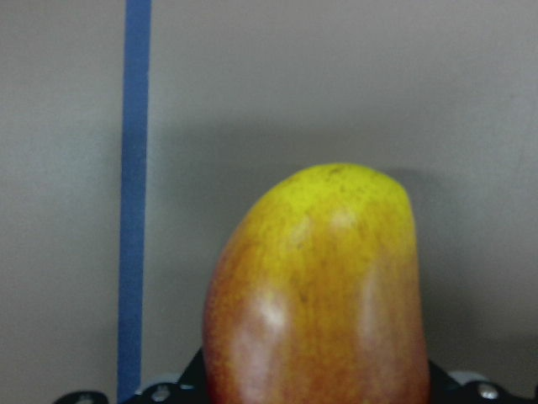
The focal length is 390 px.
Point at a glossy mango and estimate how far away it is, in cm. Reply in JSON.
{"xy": [313, 317], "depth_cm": 8.6}
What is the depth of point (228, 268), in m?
0.099
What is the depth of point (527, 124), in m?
0.129
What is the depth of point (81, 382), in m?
0.156
